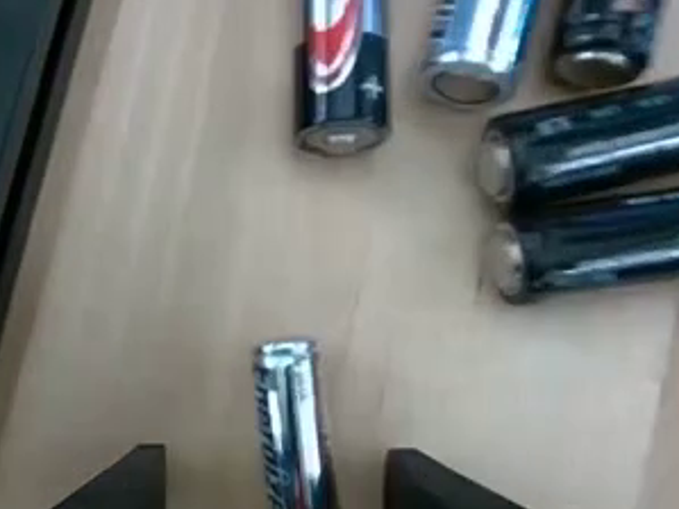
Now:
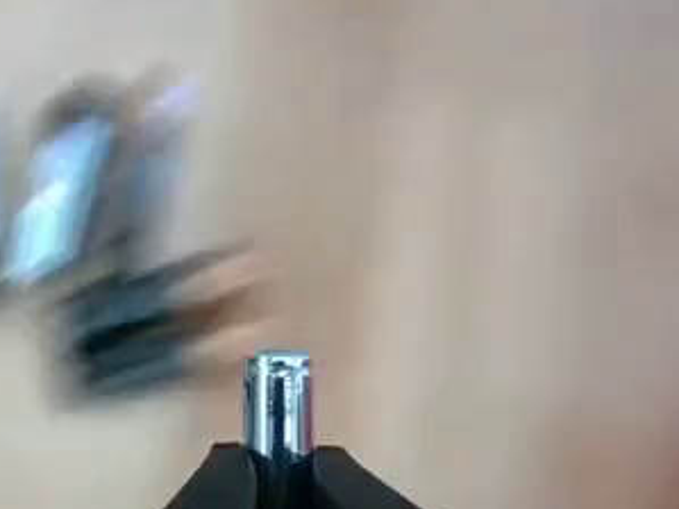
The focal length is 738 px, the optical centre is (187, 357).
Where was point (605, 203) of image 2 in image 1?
out of view
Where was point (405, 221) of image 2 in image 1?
out of view
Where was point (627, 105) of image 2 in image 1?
out of view
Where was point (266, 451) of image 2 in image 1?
moved
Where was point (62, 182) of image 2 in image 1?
out of view
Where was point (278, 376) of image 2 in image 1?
moved
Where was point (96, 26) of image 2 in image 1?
out of view
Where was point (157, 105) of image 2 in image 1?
out of view
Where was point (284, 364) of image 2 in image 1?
moved
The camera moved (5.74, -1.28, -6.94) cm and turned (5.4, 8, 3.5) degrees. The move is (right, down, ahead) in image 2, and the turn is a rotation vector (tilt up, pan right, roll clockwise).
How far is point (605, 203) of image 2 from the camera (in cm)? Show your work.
Same point in image 1: out of view, so can't triangulate
Depth ≈ 20.6 cm
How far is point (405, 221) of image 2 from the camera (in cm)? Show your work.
Same point in image 1: out of view, so can't triangulate
Depth ≈ 19.9 cm
